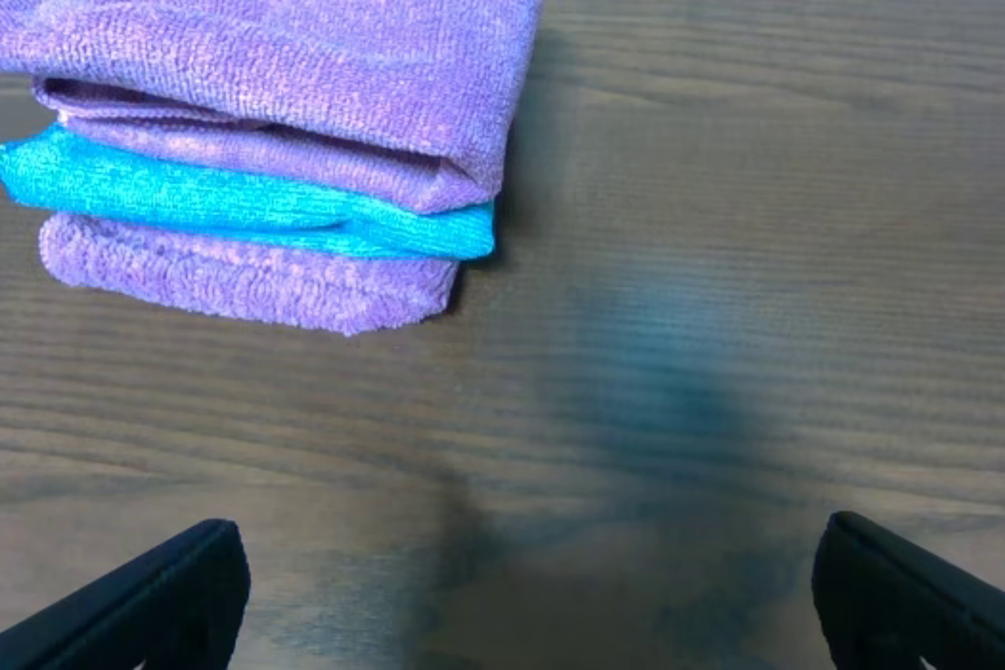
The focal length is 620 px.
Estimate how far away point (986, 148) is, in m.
0.262
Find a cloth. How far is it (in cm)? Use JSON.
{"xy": [337, 85], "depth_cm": 16.1}
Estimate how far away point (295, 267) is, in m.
0.214
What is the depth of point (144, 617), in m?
0.076
